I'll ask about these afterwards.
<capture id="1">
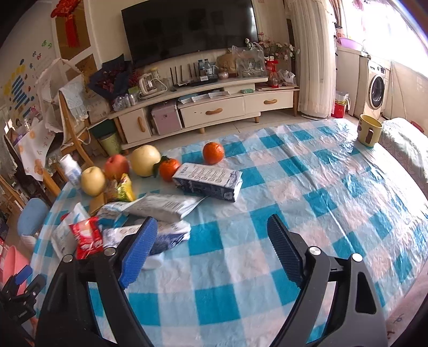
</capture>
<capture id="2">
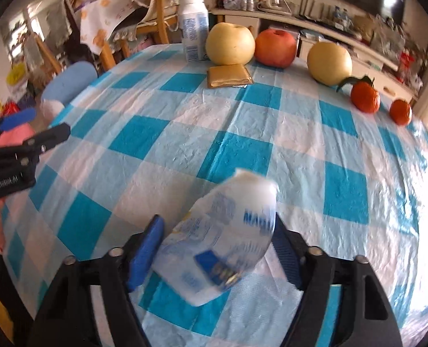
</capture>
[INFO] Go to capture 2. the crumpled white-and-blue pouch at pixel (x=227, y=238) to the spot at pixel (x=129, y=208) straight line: 8.8 cm
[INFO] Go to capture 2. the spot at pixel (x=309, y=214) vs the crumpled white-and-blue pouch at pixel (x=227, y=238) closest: the crumpled white-and-blue pouch at pixel (x=227, y=238)
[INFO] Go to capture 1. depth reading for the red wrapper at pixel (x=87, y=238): 23.0 cm
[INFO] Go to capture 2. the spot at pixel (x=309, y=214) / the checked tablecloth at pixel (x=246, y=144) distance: 8.4 cm
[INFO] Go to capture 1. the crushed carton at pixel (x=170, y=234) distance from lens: 21.3 cm
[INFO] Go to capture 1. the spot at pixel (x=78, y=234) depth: 22.2 cm
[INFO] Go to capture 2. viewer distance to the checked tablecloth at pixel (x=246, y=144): 16.0 cm
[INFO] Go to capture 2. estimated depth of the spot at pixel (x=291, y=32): 78.4 cm
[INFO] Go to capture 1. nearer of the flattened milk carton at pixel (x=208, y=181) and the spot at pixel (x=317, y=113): the flattened milk carton at pixel (x=208, y=181)
